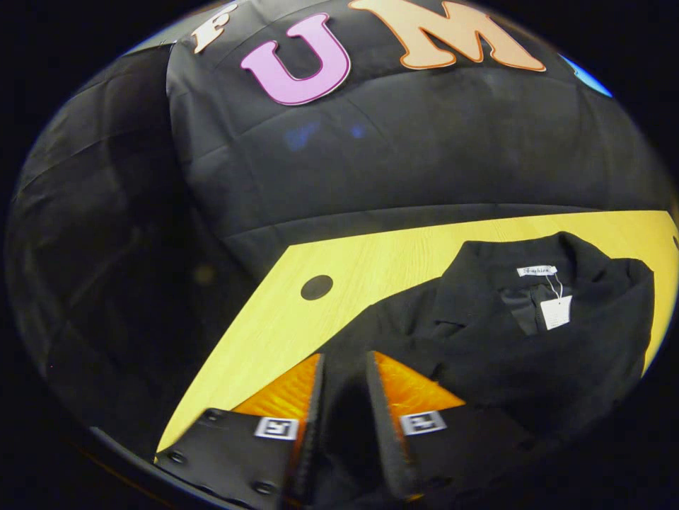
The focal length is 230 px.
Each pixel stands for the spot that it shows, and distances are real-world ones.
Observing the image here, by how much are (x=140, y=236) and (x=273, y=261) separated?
0.48 metres

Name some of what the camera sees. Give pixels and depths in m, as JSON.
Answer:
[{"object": "yellow wooden table", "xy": [385, 262], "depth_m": 0.335}]

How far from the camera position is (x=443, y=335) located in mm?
184

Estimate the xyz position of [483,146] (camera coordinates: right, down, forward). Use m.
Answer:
(0.290, -0.259, 0.362)

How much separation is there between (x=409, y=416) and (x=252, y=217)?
2.469 feet

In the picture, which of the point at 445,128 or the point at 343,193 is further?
the point at 343,193

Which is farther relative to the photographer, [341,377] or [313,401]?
[341,377]

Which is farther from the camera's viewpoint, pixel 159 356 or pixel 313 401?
pixel 159 356

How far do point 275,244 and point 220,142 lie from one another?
1.428ft

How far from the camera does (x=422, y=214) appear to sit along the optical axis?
52.2 cm

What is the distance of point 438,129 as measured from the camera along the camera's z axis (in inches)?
15.11

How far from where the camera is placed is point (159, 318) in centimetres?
51.6

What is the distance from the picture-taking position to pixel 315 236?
675mm

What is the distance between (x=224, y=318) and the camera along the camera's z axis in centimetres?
75.3

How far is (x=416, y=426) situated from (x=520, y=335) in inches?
6.44

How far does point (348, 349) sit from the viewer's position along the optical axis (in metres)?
0.20

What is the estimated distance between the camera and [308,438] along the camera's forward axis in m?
0.05

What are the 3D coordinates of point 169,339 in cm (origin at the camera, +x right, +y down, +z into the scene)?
(-52.3, 27.6, 52.3)
